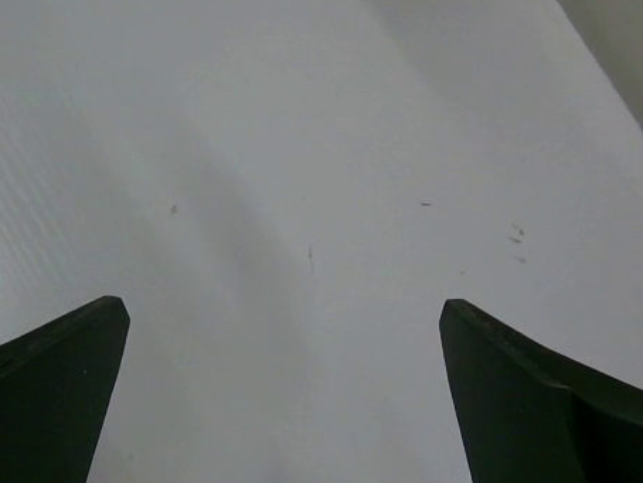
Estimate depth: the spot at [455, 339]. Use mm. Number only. 138
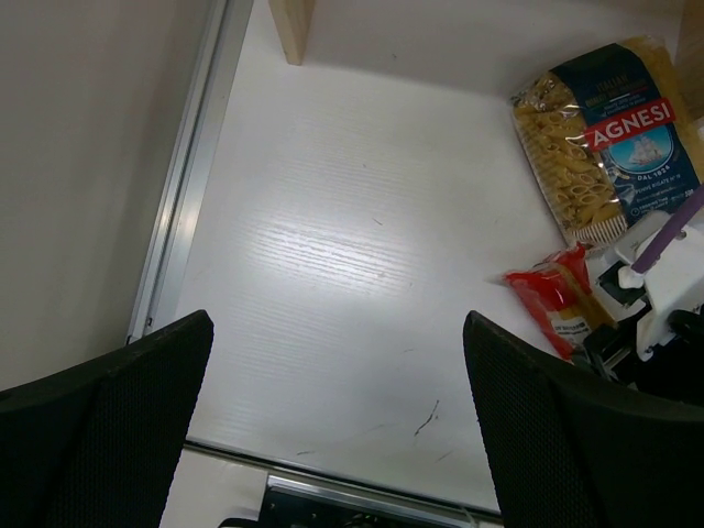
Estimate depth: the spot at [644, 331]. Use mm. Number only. 250
